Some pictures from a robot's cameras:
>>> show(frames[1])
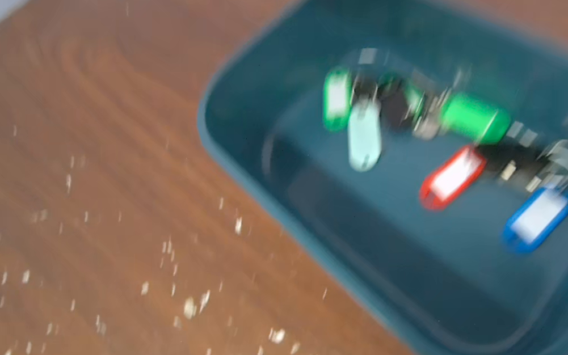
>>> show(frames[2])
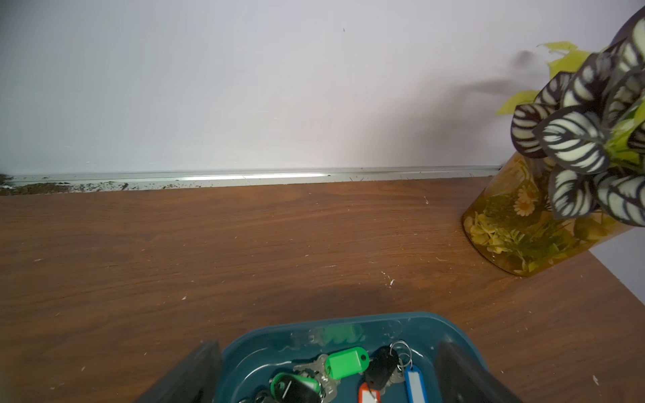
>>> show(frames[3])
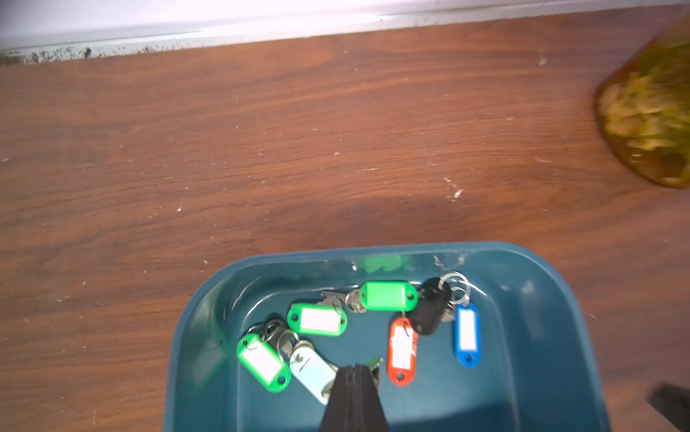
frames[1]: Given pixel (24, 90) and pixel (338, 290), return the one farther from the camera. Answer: Pixel (24, 90)
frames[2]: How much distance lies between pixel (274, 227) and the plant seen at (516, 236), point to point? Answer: 14.2 in
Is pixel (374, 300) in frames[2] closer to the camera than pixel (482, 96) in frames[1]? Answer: No
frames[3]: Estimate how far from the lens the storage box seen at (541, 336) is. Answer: 6.8 in
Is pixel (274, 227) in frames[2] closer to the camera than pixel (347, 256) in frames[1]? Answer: No
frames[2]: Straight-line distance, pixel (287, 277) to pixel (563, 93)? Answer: 12.7 in
